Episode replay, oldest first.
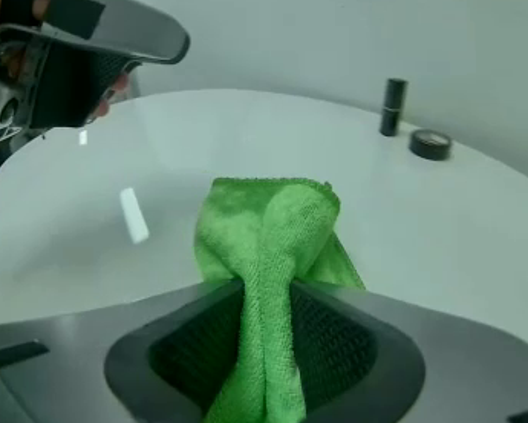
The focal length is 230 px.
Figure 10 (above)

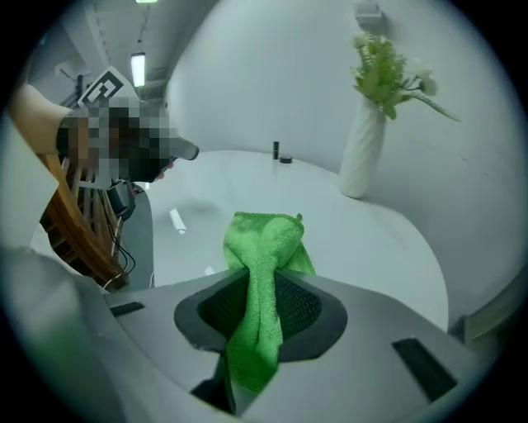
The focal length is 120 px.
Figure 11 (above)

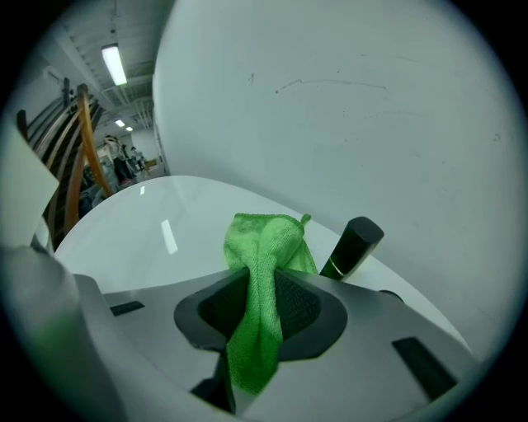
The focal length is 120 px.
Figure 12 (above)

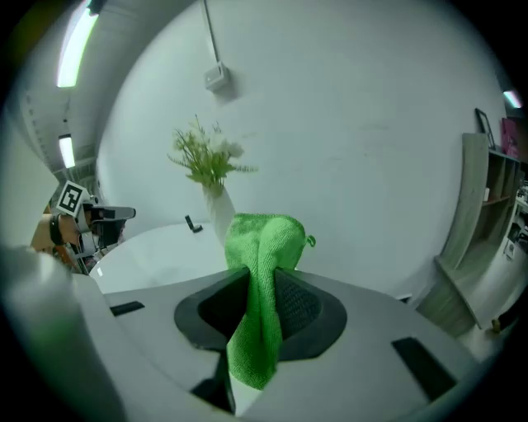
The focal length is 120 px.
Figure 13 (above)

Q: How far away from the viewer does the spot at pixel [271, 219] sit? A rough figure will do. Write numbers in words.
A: Five inches
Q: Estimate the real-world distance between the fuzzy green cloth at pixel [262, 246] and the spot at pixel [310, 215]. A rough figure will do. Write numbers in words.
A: Fourteen inches
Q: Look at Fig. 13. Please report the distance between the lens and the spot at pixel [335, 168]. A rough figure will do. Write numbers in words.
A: Fourteen inches
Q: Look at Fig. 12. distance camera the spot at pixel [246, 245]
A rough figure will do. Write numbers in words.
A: Four inches
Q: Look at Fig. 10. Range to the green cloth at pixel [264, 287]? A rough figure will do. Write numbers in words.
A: Four inches
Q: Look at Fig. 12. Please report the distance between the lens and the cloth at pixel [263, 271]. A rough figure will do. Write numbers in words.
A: Four inches
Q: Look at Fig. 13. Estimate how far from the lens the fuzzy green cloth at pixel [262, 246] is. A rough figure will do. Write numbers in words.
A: Four inches
